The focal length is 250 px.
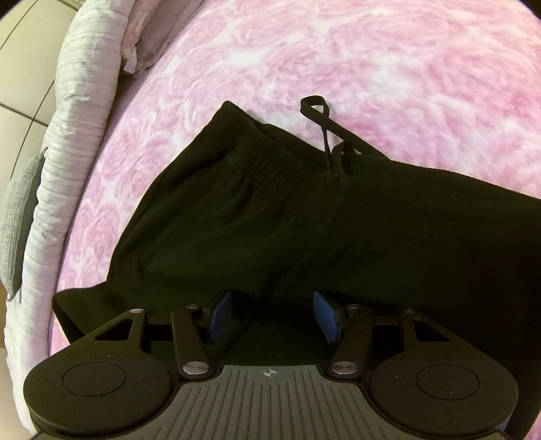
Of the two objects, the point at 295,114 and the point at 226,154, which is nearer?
the point at 226,154

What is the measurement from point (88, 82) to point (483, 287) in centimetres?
65.1

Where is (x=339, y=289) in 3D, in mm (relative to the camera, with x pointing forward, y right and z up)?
(125, 34, -30)

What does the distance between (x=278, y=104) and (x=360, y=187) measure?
0.14 meters

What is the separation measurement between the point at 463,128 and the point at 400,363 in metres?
0.17

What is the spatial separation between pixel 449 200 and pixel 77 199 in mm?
629

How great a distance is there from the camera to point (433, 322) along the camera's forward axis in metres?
0.07

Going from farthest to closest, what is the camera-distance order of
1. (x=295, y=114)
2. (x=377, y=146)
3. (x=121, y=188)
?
(x=121, y=188), (x=295, y=114), (x=377, y=146)

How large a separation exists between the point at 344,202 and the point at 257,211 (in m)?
0.05

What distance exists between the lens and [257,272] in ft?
0.47

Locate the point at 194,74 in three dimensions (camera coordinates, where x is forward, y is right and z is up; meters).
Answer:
(0.325, -0.124, 0.248)

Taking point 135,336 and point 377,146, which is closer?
point 135,336

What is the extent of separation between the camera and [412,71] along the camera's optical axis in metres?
0.15

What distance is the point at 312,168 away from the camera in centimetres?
14.9

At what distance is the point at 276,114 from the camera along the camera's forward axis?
220mm

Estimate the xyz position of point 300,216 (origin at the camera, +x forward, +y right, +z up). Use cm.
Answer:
(14.3, 1.5, 0.9)

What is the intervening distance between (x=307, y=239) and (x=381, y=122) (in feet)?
0.36

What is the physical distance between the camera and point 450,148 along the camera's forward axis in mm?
132

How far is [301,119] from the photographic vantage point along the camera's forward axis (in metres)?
0.20

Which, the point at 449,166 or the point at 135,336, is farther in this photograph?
the point at 449,166

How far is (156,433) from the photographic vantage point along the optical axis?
0.03 m

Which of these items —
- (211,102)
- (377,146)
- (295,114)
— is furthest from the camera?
(211,102)

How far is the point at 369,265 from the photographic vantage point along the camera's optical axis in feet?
0.40
